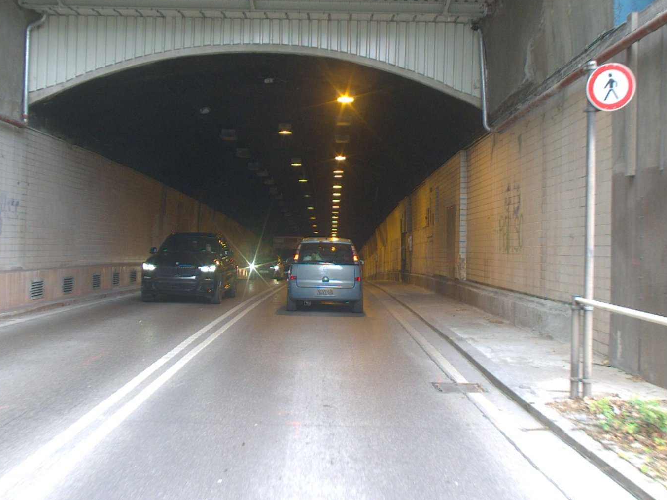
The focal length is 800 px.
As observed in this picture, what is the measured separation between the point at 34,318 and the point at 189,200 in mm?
22083

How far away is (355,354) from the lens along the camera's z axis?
35.3 feet

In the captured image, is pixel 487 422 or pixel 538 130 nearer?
pixel 487 422

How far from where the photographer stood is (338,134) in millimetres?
26683

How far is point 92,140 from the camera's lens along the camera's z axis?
70.5ft

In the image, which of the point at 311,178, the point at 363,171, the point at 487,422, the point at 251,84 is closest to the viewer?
the point at 487,422

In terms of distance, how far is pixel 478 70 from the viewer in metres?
16.8

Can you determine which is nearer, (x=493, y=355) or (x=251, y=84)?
(x=493, y=355)

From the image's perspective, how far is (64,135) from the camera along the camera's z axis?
19311 millimetres

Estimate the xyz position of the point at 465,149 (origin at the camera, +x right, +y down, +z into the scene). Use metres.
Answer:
(3.45, -2.50, 20.78)

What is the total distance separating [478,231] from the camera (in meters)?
18.8

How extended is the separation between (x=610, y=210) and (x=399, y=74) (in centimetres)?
779

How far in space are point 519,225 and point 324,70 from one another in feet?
20.0

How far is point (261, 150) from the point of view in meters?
33.0

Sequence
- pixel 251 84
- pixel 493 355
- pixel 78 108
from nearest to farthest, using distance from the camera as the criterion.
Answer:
pixel 493 355 → pixel 78 108 → pixel 251 84

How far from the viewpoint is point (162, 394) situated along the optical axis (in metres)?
7.74

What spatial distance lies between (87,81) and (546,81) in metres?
9.49

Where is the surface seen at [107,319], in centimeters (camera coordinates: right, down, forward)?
(-413, 122, 1457)

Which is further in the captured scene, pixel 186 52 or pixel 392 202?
pixel 392 202

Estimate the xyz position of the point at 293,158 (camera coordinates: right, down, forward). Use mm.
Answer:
(-1785, -3849, 35136)

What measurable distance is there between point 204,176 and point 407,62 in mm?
19939

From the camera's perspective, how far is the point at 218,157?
32.0 meters

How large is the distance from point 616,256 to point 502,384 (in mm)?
2368
